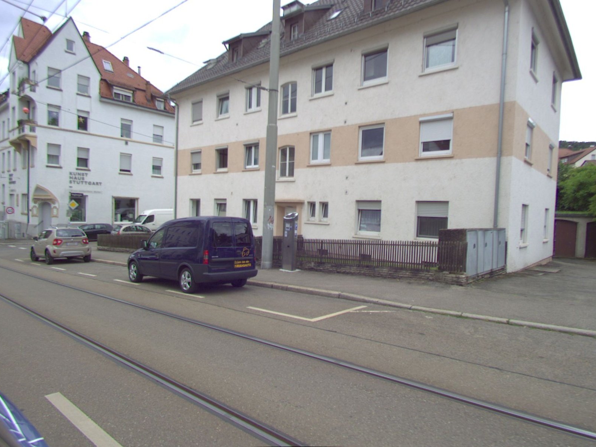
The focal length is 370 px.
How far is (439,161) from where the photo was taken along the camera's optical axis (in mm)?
12655

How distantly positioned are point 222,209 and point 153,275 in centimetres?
1210

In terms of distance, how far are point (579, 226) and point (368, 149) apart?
14.5 metres

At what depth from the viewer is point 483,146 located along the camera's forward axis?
11.7 metres

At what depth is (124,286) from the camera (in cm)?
1005

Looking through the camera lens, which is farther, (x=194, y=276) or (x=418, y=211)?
(x=418, y=211)

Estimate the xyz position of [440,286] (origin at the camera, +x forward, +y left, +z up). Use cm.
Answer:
(840, -324, -139)

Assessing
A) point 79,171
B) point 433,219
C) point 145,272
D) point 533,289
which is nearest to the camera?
point 533,289

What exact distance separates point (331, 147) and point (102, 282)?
32.2 feet

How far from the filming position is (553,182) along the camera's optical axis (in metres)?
17.3

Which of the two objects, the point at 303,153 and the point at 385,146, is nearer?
the point at 385,146

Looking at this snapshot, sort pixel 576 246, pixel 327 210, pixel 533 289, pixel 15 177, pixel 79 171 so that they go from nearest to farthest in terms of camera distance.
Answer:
pixel 533 289 < pixel 327 210 < pixel 576 246 < pixel 79 171 < pixel 15 177

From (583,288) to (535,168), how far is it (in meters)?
6.69

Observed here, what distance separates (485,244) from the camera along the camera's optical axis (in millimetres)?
9475

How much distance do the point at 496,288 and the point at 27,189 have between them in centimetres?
3740

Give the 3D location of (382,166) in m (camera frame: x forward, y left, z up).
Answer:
(14.07, -3.22, 2.09)

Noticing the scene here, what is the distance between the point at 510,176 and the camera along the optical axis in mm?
11227

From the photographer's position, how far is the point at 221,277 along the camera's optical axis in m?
8.24

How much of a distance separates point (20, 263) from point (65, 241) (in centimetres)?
367

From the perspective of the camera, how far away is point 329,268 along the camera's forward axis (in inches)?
428

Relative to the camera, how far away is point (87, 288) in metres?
9.74

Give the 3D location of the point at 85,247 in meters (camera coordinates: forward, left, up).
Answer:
(16.67, 9.48, -1.03)

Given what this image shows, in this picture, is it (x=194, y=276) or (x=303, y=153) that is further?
(x=303, y=153)
